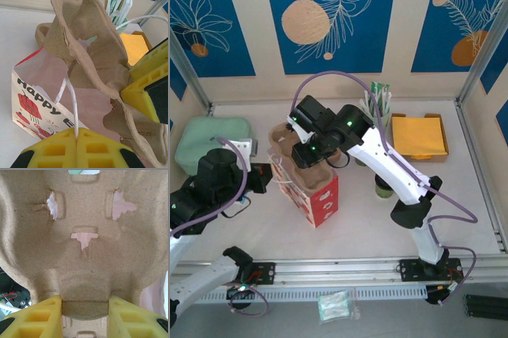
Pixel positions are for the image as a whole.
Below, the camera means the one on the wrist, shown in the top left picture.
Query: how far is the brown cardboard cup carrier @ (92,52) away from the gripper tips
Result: The gap is 0.115 m.
